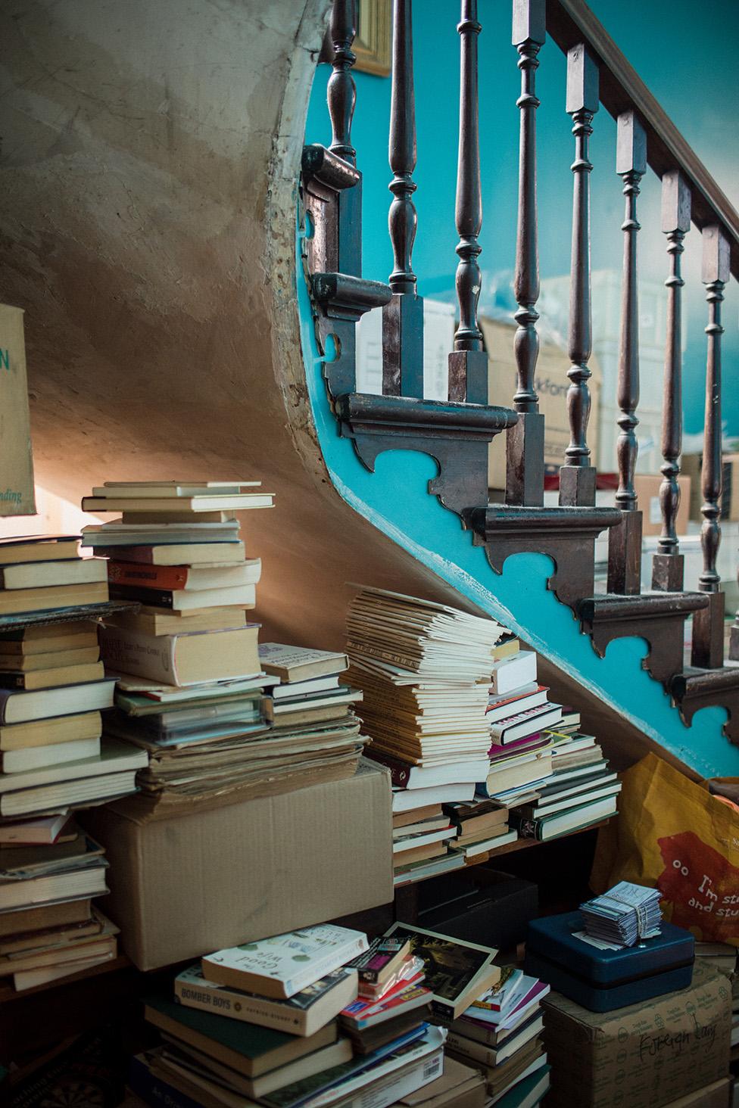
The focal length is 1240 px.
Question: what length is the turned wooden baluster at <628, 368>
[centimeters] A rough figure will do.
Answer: 83 cm, roughly.

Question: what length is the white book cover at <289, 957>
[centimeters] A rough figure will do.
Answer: 20 cm, roughly.

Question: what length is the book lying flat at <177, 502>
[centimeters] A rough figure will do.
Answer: 24 cm, roughly.

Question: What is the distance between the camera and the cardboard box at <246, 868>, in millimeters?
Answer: The depth is 1562 mm.

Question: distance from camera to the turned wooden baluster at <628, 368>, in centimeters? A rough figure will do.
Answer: That's 215 cm.

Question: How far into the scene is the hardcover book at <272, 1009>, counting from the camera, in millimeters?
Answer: 1444 mm.

